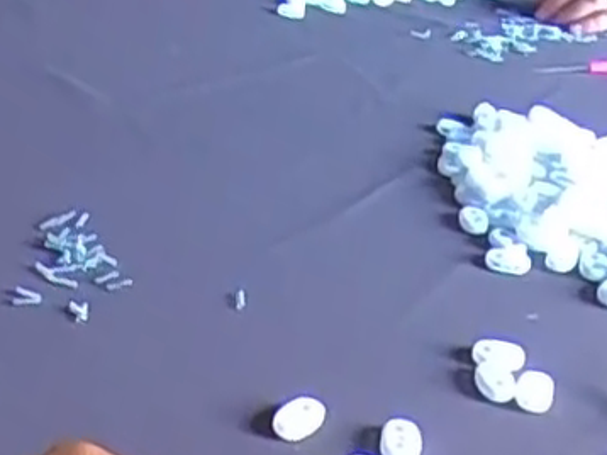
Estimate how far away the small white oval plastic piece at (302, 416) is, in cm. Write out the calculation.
Endpoints: (271, 419), (325, 419)
Real span: about 2.1 cm
Span in pixels = 325 - 271 = 54 px
Focal length: about 1070 px
Depth = focal length * real span / span in pixels = 1070 * 2.1 / 54 = 41.6 cm
